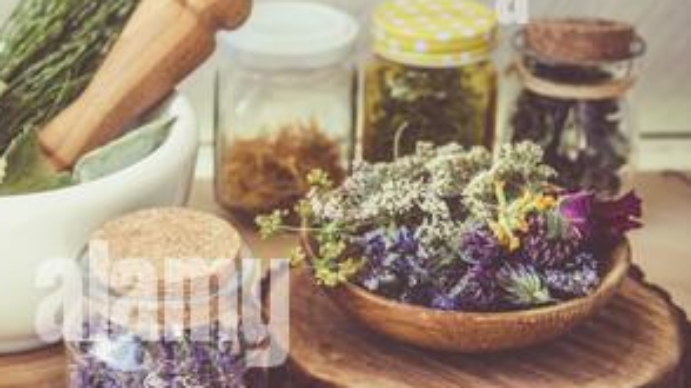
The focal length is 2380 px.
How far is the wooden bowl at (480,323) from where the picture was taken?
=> 93cm.
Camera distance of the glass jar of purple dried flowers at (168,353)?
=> 91cm.
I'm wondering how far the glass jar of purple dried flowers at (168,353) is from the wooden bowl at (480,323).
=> 13cm.
